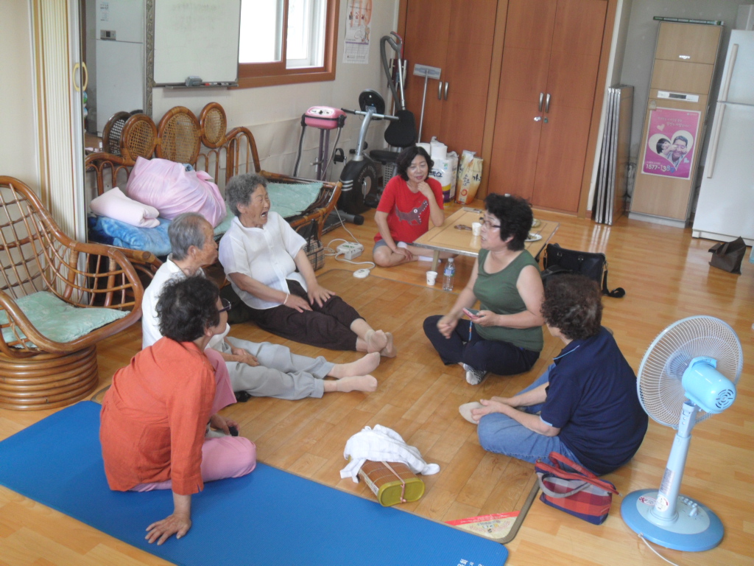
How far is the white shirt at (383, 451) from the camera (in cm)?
284.7
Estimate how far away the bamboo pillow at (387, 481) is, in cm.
272.5
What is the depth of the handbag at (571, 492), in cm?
259.5
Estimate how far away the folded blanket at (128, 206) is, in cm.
392.9
